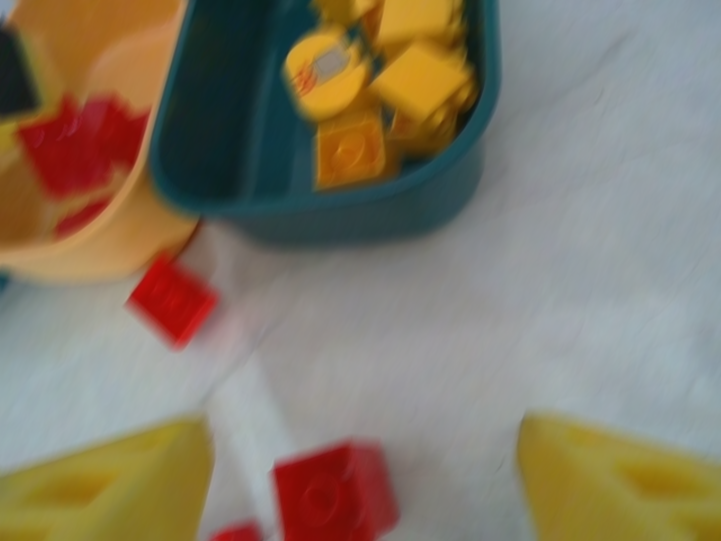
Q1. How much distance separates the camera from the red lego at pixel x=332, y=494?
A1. 0.158 m

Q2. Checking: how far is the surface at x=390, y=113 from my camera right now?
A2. 0.248 m

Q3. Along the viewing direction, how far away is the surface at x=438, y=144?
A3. 0.223 m

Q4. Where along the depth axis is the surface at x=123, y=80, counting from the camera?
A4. 0.352 m

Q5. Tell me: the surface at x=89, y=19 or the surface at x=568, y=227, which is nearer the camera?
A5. The surface at x=568, y=227

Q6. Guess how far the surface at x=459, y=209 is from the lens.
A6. 0.208 m

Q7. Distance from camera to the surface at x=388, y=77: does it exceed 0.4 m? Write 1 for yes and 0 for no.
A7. 0

